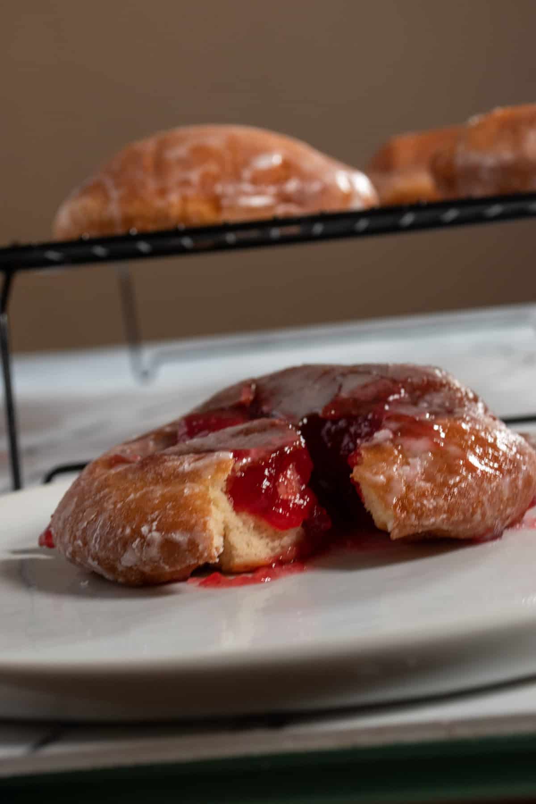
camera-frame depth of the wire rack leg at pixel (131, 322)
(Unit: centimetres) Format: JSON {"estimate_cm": 69.0}
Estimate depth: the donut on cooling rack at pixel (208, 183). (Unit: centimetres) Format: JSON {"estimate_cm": 44.9}
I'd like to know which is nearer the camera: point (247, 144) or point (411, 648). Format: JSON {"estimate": "point (411, 648)"}
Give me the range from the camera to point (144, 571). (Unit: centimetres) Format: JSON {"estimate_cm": 25.0}
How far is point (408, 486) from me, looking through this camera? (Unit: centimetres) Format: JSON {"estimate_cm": 25.1}
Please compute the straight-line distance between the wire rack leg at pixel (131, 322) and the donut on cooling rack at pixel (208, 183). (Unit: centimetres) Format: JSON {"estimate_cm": 24.6}
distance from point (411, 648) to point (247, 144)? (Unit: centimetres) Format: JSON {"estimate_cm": 26.8}
